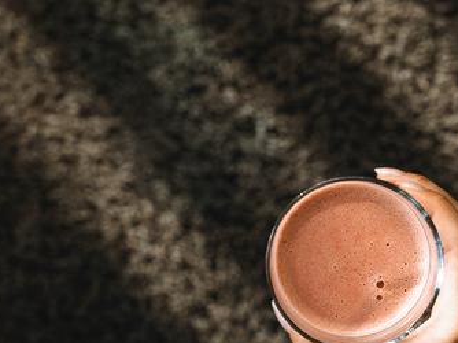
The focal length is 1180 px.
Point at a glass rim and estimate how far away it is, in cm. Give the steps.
Position in the image: (431, 236)
Endpoints: (266, 251), (443, 275)
Span in pixels = √((443 - 266)² + (275 - 251)²) = 179 px
True span ≈ 8.5 cm
Depth = focal length × true span / span in pixels = 1180 × 8.5 / 179 = 56.0 cm
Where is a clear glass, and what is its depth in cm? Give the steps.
Position in the image: (396, 324)
Endpoints: (295, 329), (439, 239)
Span in pixels = √((439 - 295)² + (329 - 239)²) = 170 px
True span ≈ 8.2 cm
Depth = focal length × true span / span in pixels = 1180 × 8.2 / 170 = 56.9 cm
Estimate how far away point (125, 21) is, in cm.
71.6
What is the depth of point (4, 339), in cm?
71.5
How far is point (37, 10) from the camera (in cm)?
71.6
